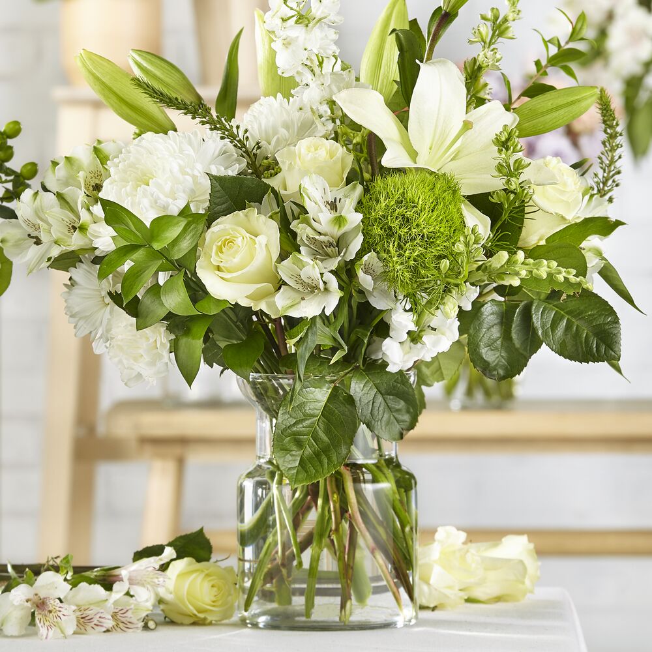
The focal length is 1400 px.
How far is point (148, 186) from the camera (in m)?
1.05
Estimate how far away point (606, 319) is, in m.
1.06
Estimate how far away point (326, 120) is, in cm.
110.4
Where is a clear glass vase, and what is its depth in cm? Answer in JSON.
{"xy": [325, 534], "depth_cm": 112.3}
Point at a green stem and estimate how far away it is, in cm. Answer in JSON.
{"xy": [368, 535], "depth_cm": 112.9}
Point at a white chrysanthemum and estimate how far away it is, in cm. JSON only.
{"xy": [169, 173], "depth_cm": 103.6}
